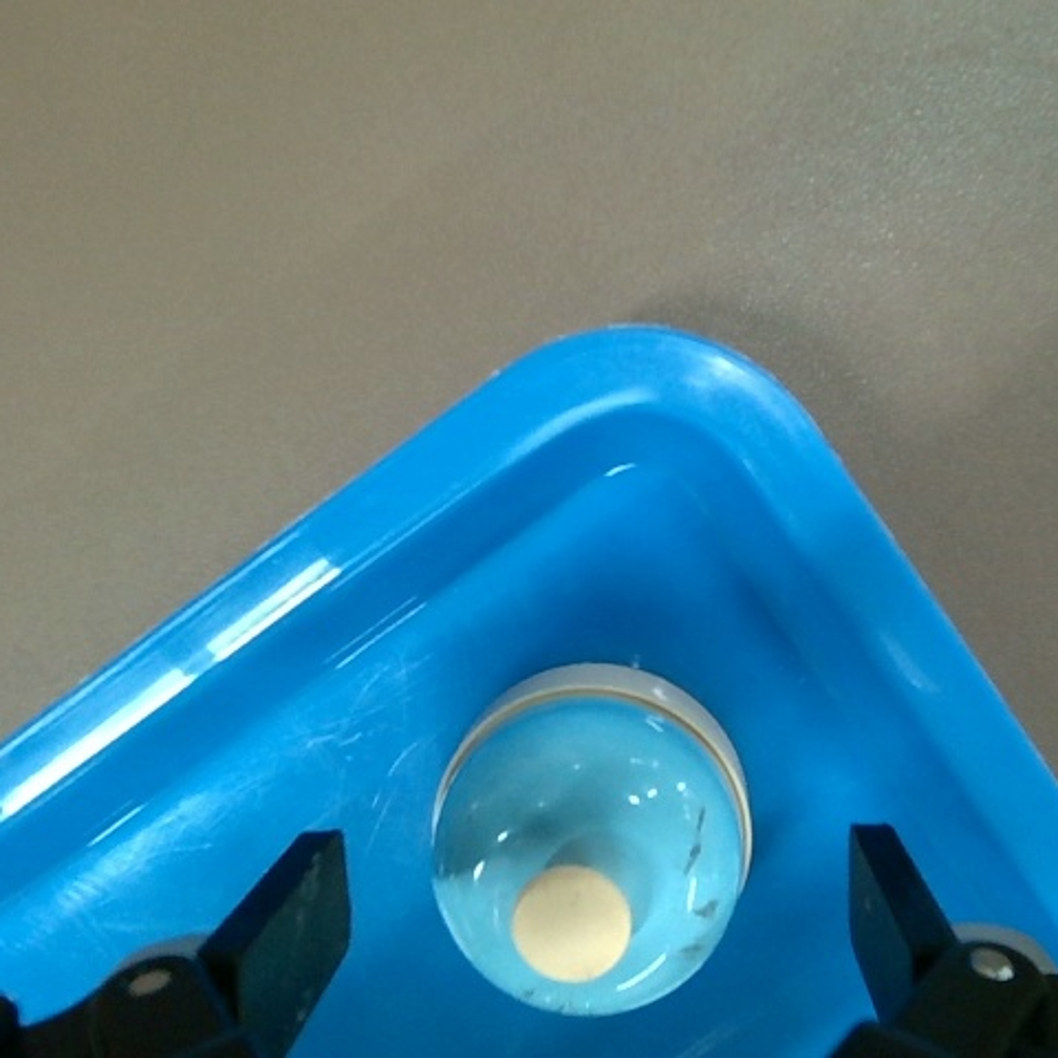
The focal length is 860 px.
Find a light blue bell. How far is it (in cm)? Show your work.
Location: (589, 838)
Edges: (591, 664), (591, 1015)
Size in the image = 1015 - 664 = 351 px
True size ≈ 6.3 cm
Depth = focal length × true size / size in the image = 860 × 6.3 / 351 = 15.4 cm
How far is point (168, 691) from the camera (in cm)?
14.7
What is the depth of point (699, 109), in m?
0.166
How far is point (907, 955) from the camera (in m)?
0.114
